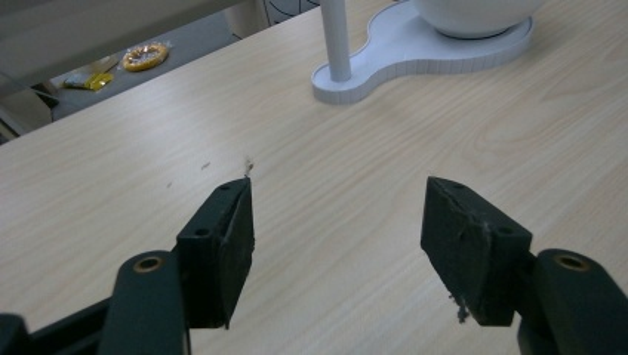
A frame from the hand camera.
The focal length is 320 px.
### Please estimate how far the spot at (584, 30) lies from the yellow tape roll at (147, 56).
2044 mm

### Where along the depth axis is the spot at (264, 37), counting from the camera?
457 mm

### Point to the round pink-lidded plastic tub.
No round pink-lidded plastic tub in this image

### Measure how far the spot at (409, 237) and the spot at (405, 201) are from each other.
28 mm

